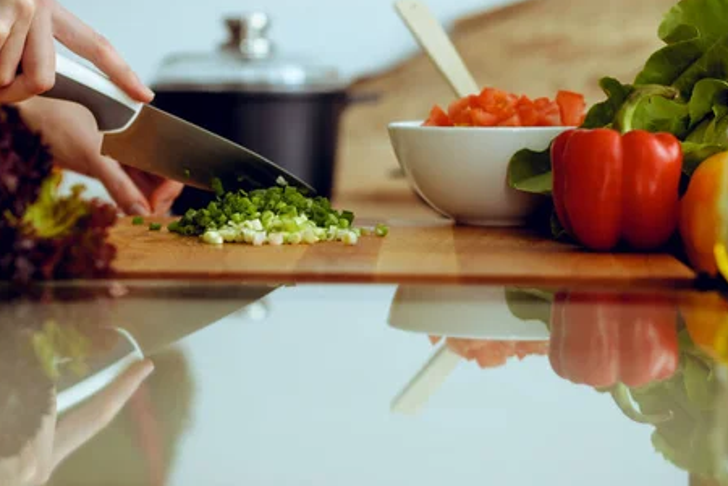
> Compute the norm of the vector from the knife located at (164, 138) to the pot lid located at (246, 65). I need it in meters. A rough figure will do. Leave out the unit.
0.6
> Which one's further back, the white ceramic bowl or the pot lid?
pot lid
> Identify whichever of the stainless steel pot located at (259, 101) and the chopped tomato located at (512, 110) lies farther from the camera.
stainless steel pot
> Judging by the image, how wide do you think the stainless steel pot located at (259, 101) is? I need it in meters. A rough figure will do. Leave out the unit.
0.2
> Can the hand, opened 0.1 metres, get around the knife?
yes
